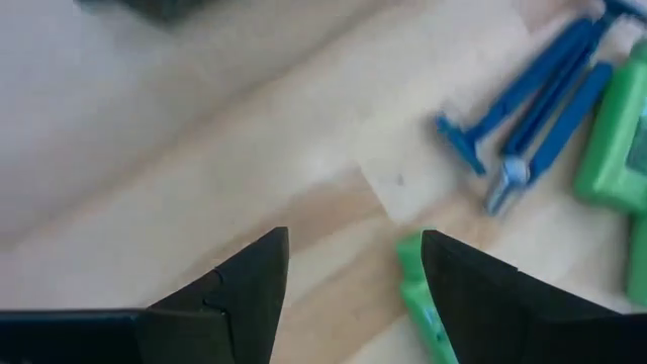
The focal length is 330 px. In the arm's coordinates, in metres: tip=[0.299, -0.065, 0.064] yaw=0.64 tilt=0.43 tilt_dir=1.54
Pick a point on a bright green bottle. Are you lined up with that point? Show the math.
Bright green bottle: at (612, 175)
Spot straight below the gripper: (313, 220)
Error right in the image ≈ 0.156 m
Error up in the image ≈ 0.022 m
Image right, in the arm's axes = (cos(yaw), sin(yaw)) = (cos(0.64), sin(0.64)) = (0.802, 0.597)
Image up, in the arm's axes = (-sin(yaw), cos(yaw)) = (-0.597, 0.802)
Move = error right * image right + error up * image up = 0.156 * (0.802, 0.597) + 0.022 * (-0.597, 0.802) = (0.112, 0.111) m
Goal = tip + move = (0.299, -0.065) + (0.112, 0.111) = (0.411, 0.046) m
Length of the move = sqrt(0.112^2 + 0.111^2) = 0.158 m
Lined up (within 0.02 m)? 0.158 >= 0.02, so no
